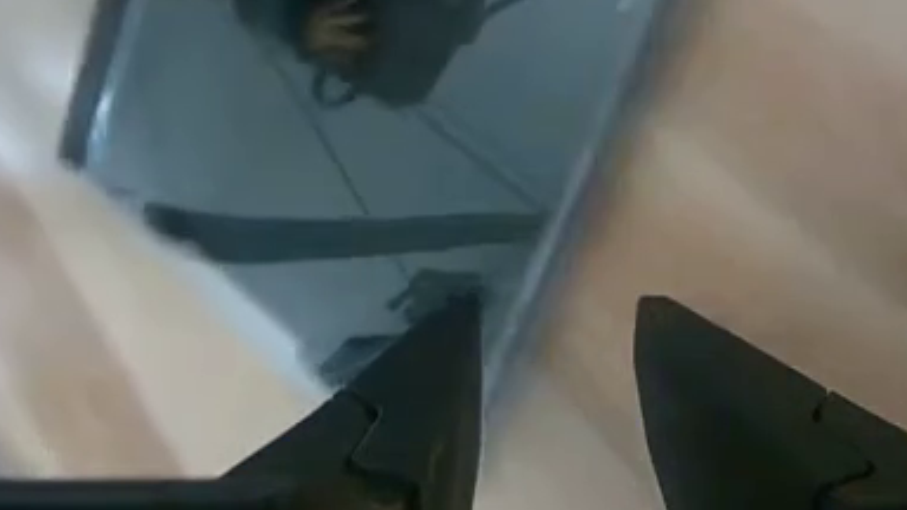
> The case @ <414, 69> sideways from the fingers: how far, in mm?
Left by 24 mm
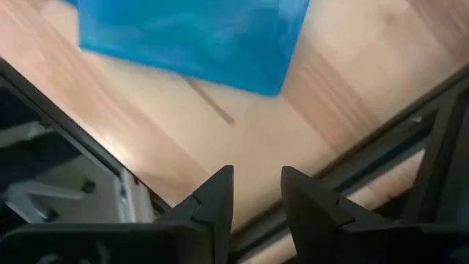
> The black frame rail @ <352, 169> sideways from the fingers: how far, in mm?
Right by 72 mm
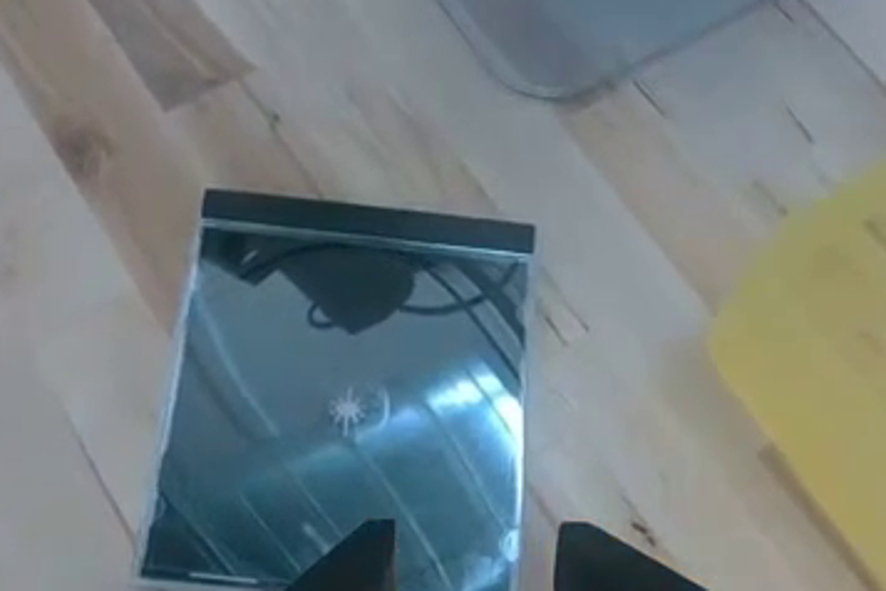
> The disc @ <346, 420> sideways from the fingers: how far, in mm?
Left by 30 mm
